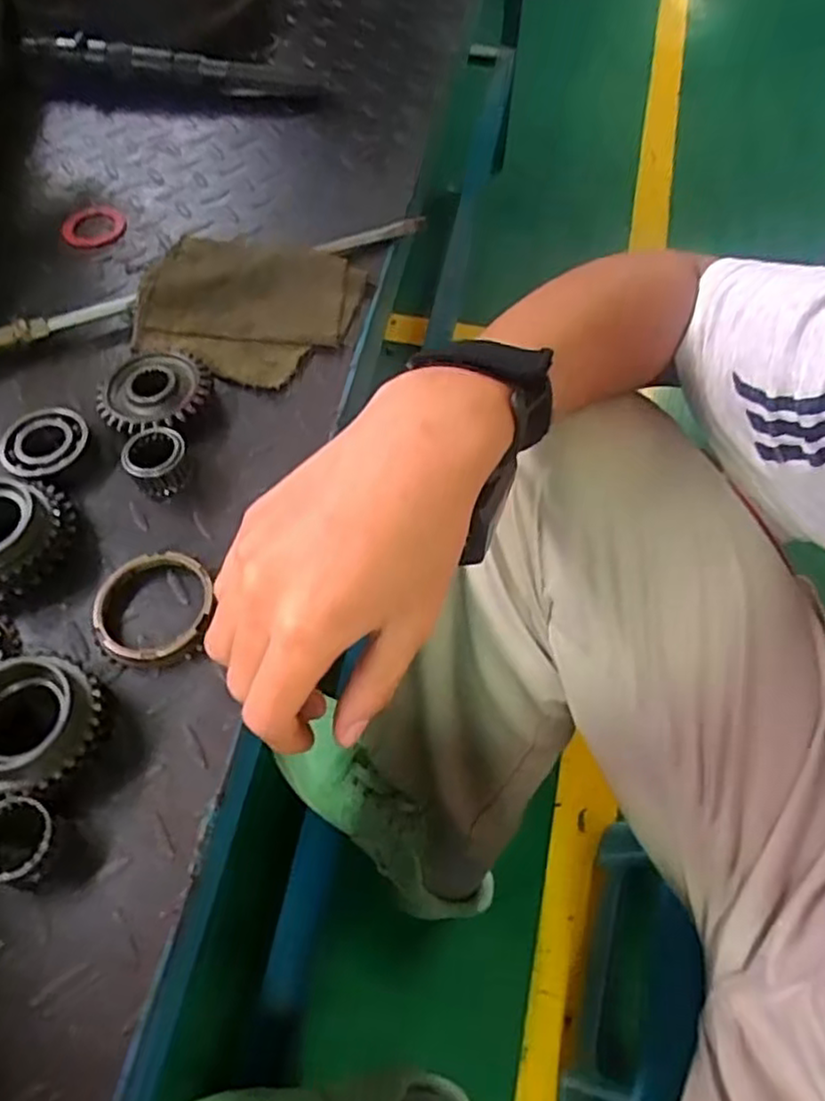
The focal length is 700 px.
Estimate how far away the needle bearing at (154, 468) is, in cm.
40.8
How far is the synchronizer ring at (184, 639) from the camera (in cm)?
36.1
